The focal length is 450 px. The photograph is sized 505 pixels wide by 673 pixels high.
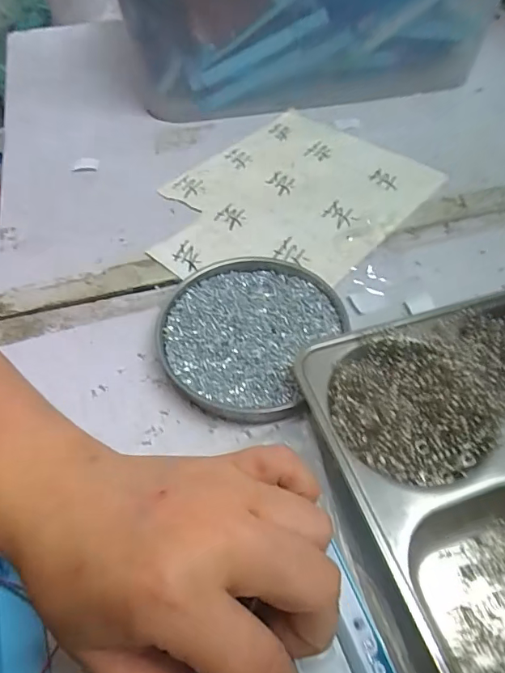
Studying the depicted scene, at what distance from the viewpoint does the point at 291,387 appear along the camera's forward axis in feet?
1.006

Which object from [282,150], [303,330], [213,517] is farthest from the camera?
[282,150]

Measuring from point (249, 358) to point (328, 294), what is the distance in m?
0.080

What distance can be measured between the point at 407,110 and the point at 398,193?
16.1 cm

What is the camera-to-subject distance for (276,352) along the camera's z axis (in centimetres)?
33.2

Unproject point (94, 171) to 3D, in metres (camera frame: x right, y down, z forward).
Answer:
(-0.167, -0.174, 0.479)

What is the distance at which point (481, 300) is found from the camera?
0.316 m

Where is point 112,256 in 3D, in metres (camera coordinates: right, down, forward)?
(-0.123, -0.071, 0.399)

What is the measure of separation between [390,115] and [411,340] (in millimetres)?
358

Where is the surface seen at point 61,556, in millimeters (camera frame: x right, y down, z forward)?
(-68, 78, 160)

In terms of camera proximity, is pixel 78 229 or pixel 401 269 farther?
pixel 78 229

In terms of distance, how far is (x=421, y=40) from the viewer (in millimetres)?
542

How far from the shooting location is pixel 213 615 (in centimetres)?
14.3

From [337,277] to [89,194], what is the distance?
0.883ft

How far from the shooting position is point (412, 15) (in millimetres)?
513

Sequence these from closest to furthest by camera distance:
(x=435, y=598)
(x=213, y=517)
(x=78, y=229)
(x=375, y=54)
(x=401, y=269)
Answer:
(x=213, y=517) → (x=435, y=598) → (x=401, y=269) → (x=78, y=229) → (x=375, y=54)

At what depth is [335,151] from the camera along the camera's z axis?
1.626ft

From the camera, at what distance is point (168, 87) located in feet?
1.706

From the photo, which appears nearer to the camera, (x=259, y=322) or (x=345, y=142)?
(x=259, y=322)

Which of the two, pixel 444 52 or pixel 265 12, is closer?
pixel 265 12

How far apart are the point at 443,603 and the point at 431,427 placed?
0.297ft

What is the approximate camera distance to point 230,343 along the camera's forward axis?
1.118ft

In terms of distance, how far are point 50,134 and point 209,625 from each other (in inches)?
21.87
